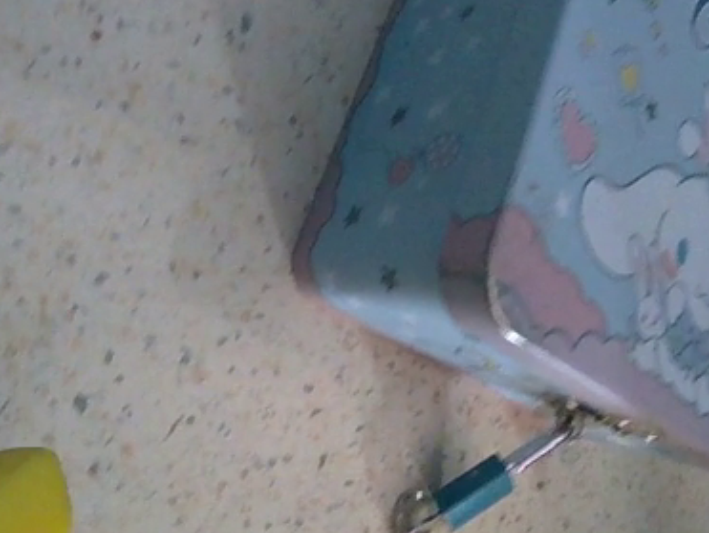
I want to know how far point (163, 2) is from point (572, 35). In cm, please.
10.1
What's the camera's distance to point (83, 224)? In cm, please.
17.5
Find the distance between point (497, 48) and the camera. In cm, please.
17.8
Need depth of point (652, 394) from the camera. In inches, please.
7.5
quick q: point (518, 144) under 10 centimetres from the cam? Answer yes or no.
No
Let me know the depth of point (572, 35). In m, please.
0.166
